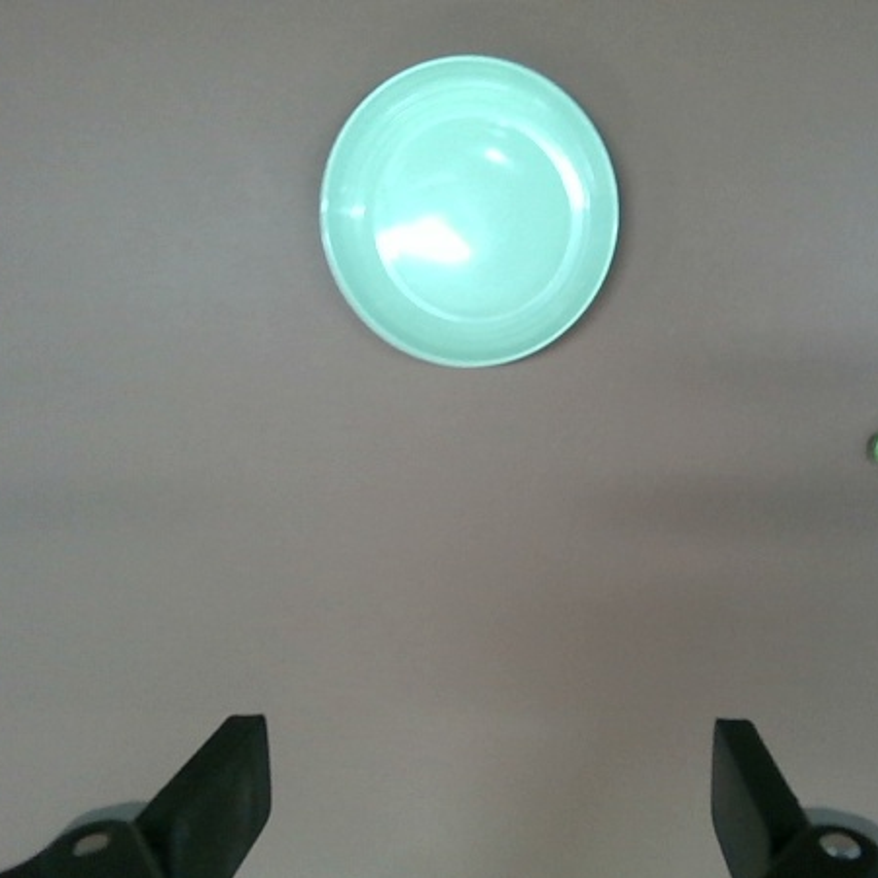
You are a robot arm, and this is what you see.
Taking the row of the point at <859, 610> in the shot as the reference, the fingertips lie below it.
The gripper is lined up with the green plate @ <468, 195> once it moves 0.039 m left and 0.225 m up.
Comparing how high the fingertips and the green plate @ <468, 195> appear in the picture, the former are lower.
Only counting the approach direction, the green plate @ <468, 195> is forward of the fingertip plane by 0.381 m.
